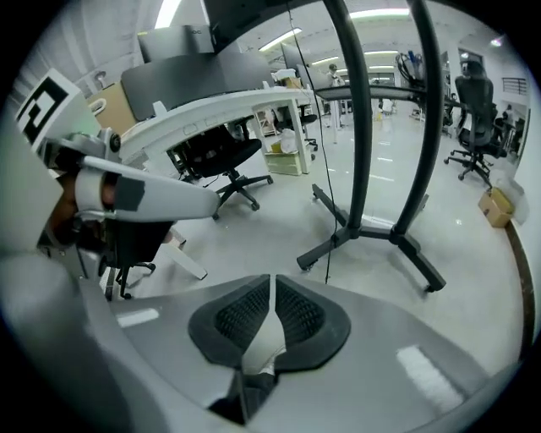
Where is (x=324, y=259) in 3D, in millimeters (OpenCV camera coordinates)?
(231, 205, 538)

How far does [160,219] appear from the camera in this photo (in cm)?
6.7

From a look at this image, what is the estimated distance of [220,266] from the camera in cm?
65.8

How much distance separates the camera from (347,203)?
75.3 cm

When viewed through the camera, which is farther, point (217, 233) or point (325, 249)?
point (217, 233)

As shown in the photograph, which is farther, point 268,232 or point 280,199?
point 280,199

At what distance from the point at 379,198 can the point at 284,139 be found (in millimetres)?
882

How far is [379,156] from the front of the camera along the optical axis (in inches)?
44.51

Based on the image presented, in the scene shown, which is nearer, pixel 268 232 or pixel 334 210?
pixel 334 210

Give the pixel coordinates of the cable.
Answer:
[330,194]

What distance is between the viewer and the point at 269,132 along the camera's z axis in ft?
12.884

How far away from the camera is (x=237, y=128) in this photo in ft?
3.111

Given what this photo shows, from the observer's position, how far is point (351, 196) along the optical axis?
789 millimetres

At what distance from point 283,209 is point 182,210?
2.669ft

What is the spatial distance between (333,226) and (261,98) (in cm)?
83.1

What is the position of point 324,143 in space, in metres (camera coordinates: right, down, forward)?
(0.819, -1.139, 1.822)

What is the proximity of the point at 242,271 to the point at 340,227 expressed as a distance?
0.563 m

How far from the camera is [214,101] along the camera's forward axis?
0.409 metres
